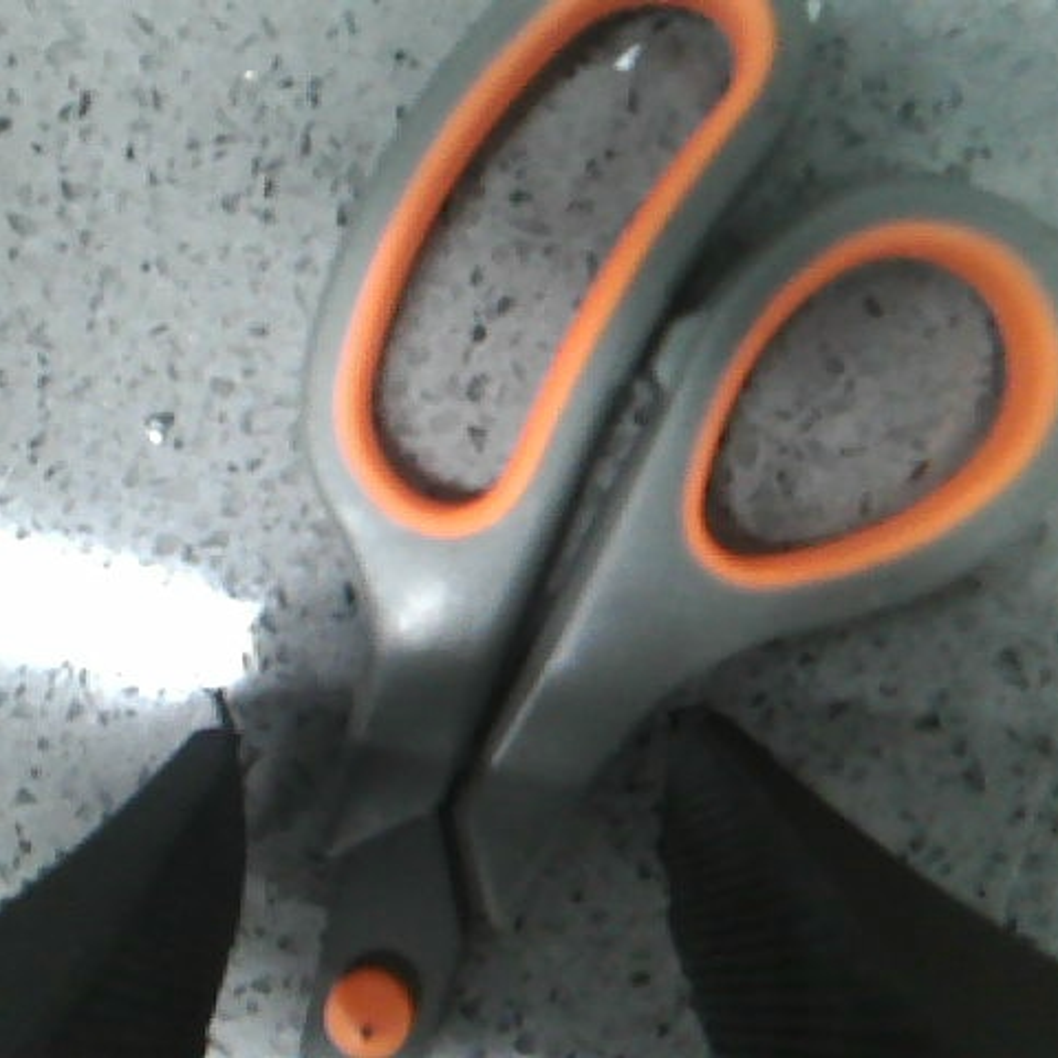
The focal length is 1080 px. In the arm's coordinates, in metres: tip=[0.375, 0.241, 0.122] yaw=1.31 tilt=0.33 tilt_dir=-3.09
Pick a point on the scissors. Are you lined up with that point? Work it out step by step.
Scissors: at (483, 732)
Going straight down, the gripper lands at: (471, 799)
Error right in the image ≈ 0.002 m
Error up in the image ≈ 0.008 m
Image right, in the arm's axes = (cos(yaw), sin(yaw)) = (cos(1.31), sin(1.31)) = (0.258, 0.966)
Image up, in the arm's axes = (-sin(yaw), cos(yaw)) = (-0.966, 0.258)
Move = error right × image right + error up × image up = 0.002 × (0.258, 0.966) + 0.008 × (-0.966, 0.258) = (-0.007, 0.004) m
Target = tip + move = (0.375, 0.241) + (-0.007, 0.004) = (0.368, 0.245) m
Length of the move = √((-0.007)² + 0.004²) = 0.008 m
Lined up (within 0.02 m)? 0.008 < 0.02, so yes
